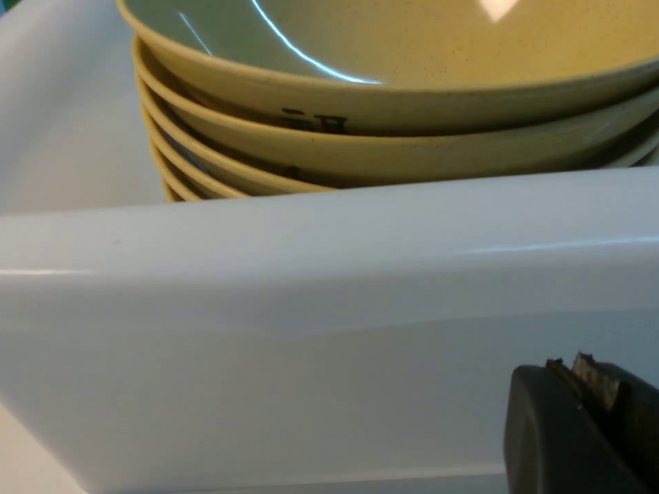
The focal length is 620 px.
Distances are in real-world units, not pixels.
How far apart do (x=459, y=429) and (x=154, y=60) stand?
16.0cm

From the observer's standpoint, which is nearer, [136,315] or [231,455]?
[136,315]

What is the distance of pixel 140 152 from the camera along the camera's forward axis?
1.211 ft

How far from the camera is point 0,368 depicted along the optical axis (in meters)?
0.175

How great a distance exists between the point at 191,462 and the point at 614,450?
168 mm

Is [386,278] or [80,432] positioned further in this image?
[80,432]

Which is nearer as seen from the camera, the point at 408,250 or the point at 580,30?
the point at 408,250

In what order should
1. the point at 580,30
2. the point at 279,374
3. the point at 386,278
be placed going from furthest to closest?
the point at 580,30 → the point at 279,374 → the point at 386,278

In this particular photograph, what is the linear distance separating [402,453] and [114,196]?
0.207 m

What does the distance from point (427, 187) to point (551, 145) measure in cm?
5.3

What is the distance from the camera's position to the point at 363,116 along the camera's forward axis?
167 millimetres

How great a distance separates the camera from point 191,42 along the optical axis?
0.872 ft

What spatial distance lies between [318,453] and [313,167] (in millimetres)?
103

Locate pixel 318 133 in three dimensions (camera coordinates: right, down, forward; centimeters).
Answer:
(-0.3, -3.2, 17.5)

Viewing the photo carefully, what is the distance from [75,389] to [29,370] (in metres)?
0.015

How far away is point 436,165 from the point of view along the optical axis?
17.1 cm

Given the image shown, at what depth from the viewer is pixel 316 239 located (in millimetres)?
129

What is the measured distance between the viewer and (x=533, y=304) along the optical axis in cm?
12.6

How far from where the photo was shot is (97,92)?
0.325 m

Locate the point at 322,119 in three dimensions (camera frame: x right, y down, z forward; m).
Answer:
(-0.002, -0.035, 0.171)

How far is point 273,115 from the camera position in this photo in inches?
6.98

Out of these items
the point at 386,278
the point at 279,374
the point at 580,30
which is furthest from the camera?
the point at 580,30

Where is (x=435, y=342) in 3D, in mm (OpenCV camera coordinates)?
(29, 26, 170)
